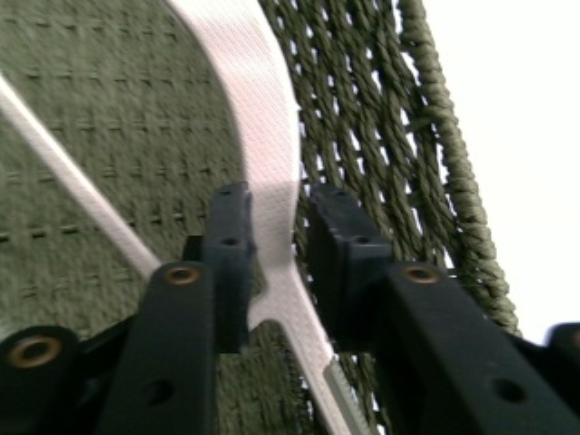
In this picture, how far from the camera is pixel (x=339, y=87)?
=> 152 mm.
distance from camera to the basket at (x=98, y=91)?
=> 178 mm.
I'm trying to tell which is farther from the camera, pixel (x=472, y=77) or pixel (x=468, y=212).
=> Pixel (x=472, y=77).
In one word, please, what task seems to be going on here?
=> Grasping
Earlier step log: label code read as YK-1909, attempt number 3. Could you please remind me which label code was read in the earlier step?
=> The label code read was YK-1909.
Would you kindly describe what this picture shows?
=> Two dark gripper fingers are closed around a pale, curved piece that looks like part of a hanger, above a dark green woven basket with a bright white area to the right.
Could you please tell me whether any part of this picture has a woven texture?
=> Yes, it does.
